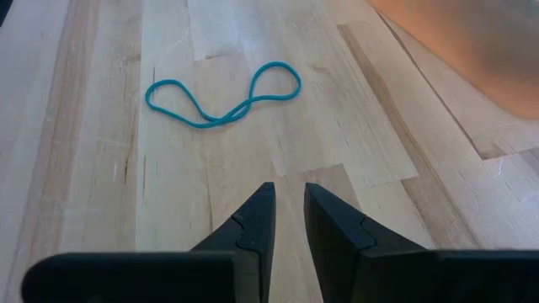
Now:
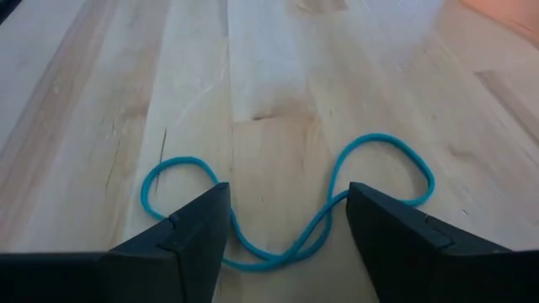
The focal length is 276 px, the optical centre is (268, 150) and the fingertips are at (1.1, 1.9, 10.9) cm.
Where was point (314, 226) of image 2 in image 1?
[239, 106]
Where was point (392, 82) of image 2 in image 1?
[288, 34]
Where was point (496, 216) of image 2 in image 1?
[330, 97]
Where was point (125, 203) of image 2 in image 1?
[136, 105]
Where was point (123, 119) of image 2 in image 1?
[126, 63]
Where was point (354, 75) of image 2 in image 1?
[267, 31]
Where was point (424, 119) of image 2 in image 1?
[303, 53]
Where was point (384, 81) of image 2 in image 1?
[284, 33]
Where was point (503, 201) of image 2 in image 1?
[333, 89]
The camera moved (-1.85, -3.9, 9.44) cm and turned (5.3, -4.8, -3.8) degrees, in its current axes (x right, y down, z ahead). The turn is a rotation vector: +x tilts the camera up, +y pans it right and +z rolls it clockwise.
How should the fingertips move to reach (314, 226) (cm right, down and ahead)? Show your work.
Match in image 1: (239, 106)
Lens distortion: small
Without the rotation = (239, 106) rotated by (-5.3, 4.8, 3.8) degrees = (264, 131)
Disparity in y = 131 − 226 = -95 px
Pixels from centre = 131 − 150 = -19 px
Depth = (focal length × move down − pixels from centre × move ahead) / disparity = (276 × (-3.9) − (-19) × 9.44) / (-95) = (-1076.4 − (-179.36)) / (-95) = -897.04 / (-95) = 9.4 cm
Right of the camera = (x − centre x) × depth / focal length = (314 − 268) × 9.4 / 276 = 1.6 cm
Down from the camera = (y − centre y) × depth / focal length = (226 − 150) × 9.4 / 276 = 2.6 cm
From the fingertips = (right, down, depth) − fingertips = (1.6, 2.6, 9.4) − (1.1, 1.9, 10.9) = (0.5, 0.7, -1.5) cm
Would the fingertips close on that exact spot? yes
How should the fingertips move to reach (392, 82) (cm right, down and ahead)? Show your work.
Match in image 1: (288, 34)
Lens distortion: small
Without the rotation = (288, 34) rotated by (-5.3, 4.8, 3.8) degrees = (317, 64)
Disparity in x = 317 − 392 = -75 px
Pixels from centre = 317 − 268 = 49 px
Depth = (focal length × move right − pixels from centre × move ahead) / disparity = (276 × (-1.85) − 49 × 9.44) / (-75) = (-510.6 − 462.56) / (-75) = -973.16 / (-75) = 13.0 cm
Right of the camera = (x − centre x) × depth / focal length = (392 − 268) × 13.0 / 276 = 5.8 cm
Down from the camera = (y − centre y) × depth / focal length = (82 − 150) × 13.0 / 276 = -3.2 cm
From the fingertips = (right, down, depth) − fingertips = (5.8, -3.2, 13.0) − (1.1, 1.9, 10.9) = (4.7, -5.1, 2.1) cm
Would the fingertips close on that exact spot? no
